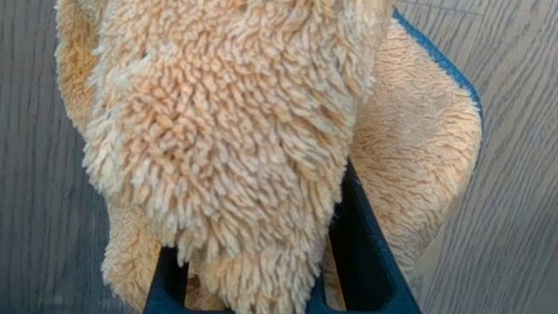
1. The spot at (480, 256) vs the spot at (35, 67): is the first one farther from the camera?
Yes
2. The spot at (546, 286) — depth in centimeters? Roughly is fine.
Approximately 53 cm
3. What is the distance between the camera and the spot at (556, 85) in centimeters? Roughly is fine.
Approximately 45 cm
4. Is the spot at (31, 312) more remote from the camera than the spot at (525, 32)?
Yes
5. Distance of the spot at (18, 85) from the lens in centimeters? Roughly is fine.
Approximately 42 cm
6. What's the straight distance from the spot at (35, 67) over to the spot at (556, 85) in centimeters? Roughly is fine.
Approximately 37 cm
